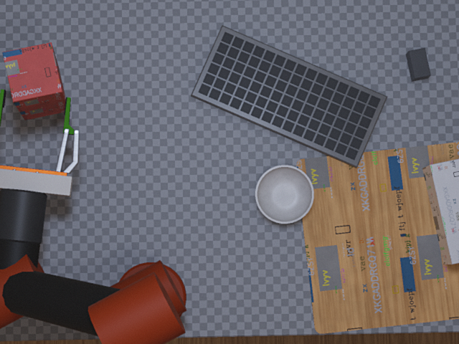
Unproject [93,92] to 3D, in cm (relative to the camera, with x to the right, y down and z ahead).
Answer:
(-22.8, -13.4, 172.9)

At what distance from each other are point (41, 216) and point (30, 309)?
0.155m

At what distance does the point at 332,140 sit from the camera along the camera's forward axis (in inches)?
67.05

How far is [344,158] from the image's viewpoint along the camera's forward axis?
170.4cm

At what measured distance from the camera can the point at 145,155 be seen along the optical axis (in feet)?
5.643

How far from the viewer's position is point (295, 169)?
5.544ft

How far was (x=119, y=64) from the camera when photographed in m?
1.733

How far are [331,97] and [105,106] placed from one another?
0.378 metres

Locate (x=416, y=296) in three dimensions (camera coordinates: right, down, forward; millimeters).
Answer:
(308, 205, 1698)

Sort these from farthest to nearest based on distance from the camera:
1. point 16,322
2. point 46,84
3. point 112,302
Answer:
point 16,322
point 46,84
point 112,302

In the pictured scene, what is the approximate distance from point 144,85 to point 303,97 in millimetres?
266

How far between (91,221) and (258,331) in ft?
1.084

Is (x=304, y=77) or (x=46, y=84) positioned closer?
(x=46, y=84)

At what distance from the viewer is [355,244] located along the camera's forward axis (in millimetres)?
1705

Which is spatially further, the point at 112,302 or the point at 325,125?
the point at 325,125

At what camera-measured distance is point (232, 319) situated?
1697 mm

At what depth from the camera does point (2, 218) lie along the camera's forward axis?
59.75 inches
